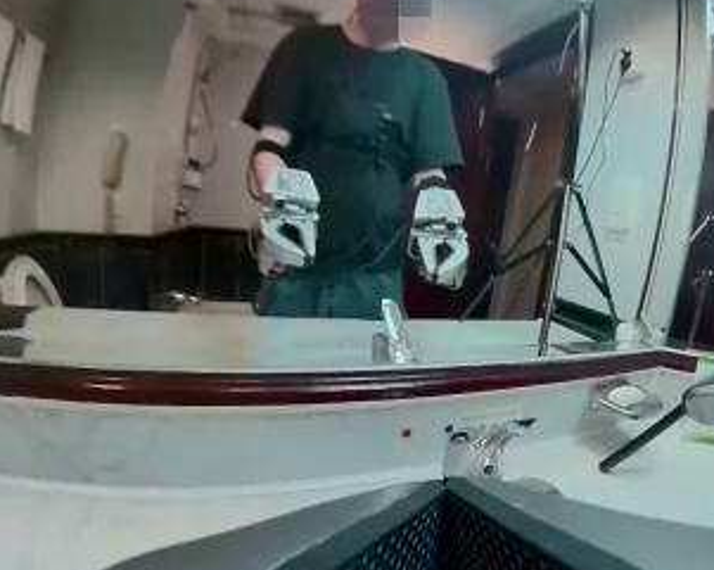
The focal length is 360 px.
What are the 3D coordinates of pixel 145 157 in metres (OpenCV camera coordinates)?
(-0.938, -0.548, 1.486)

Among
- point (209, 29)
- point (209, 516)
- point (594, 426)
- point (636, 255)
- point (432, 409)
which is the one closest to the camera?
point (209, 516)

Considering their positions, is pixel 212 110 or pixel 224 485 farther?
pixel 212 110

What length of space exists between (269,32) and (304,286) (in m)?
1.691

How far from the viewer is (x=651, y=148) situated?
0.737 m

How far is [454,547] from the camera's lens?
0.290 ft

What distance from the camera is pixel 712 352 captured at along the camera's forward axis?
0.421 m

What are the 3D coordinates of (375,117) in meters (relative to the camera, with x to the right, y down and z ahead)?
(0.035, -0.416, 0.852)

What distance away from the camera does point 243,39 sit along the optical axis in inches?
72.12

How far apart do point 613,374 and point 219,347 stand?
27.47 inches

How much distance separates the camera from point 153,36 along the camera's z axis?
1.370 m

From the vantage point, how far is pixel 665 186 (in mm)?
700

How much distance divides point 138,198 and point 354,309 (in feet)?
3.943

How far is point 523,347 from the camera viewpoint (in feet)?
2.653

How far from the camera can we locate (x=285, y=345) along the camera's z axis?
745 mm

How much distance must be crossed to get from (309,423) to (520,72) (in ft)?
6.278

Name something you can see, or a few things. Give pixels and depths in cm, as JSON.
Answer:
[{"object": "faucet", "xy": [487, 450], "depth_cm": 26.8}]

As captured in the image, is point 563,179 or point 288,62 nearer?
point 563,179
